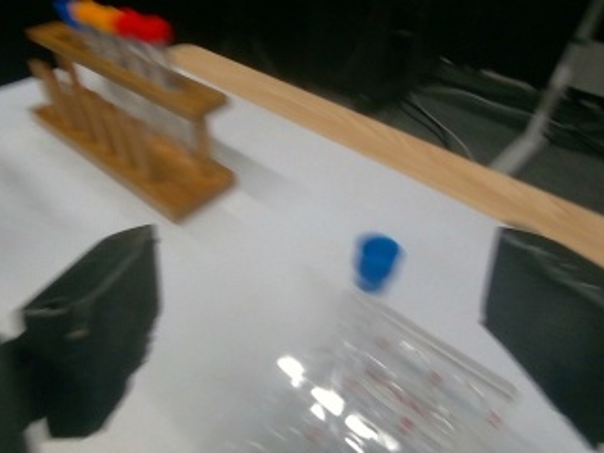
I want to know how far the point at (191, 157) is from the blue cap near (376, 259). Reply in plain English.
=> They're about 24.9 centimeters apart.
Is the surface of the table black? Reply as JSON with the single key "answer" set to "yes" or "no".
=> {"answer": "no"}
What depth does the camera see the point at (302, 433) at? Reply in plain English.
=> Its depth is about 21.4 centimeters.
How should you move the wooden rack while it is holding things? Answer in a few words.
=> Keep it upright and level
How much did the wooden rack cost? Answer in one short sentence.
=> I can't tell its price from the photo.
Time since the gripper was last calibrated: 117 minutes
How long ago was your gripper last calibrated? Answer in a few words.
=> 117 minutes ago
